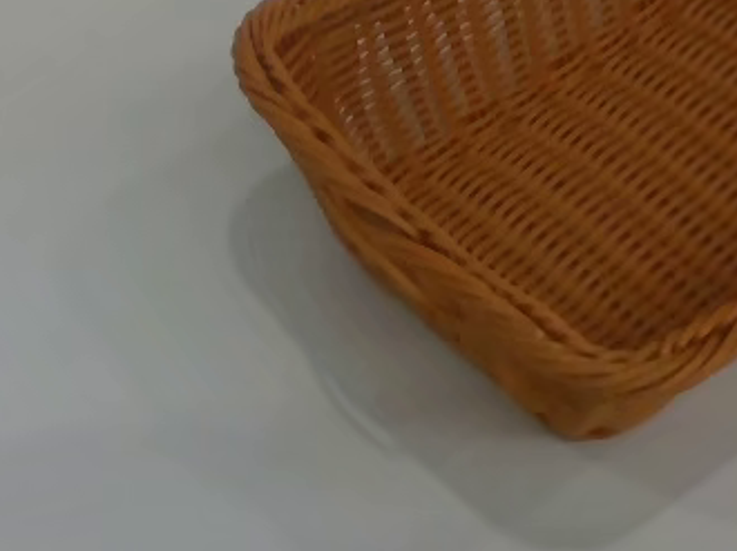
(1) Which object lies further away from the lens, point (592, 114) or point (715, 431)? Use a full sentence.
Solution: Between point (592, 114) and point (715, 431), the greater distance from the camera belongs to point (592, 114).
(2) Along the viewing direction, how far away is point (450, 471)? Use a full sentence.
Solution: Along the camera's viewing axis, point (450, 471) is 456 millimeters out.
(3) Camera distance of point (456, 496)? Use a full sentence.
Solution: The range from the camera to point (456, 496) is 450 millimeters.
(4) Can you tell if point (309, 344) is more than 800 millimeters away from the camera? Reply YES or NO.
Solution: NO
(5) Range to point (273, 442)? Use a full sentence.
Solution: Point (273, 442) sits 464 millimeters from the camera.
